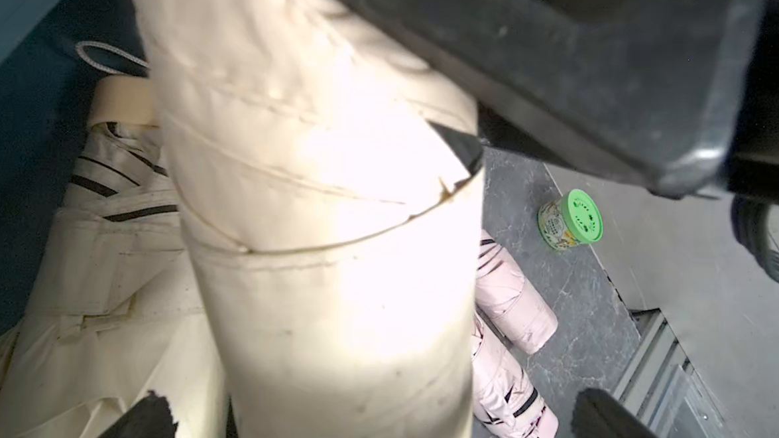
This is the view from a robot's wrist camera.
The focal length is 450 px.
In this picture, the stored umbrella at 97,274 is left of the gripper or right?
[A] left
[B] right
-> [A] left
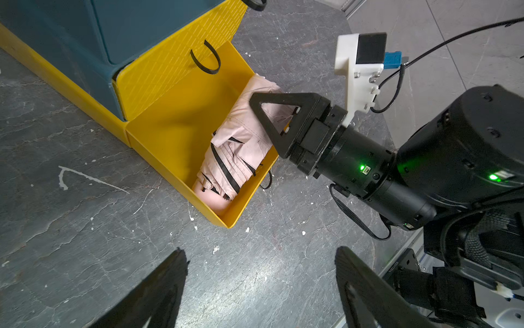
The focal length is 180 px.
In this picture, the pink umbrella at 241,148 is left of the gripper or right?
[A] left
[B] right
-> [A] left
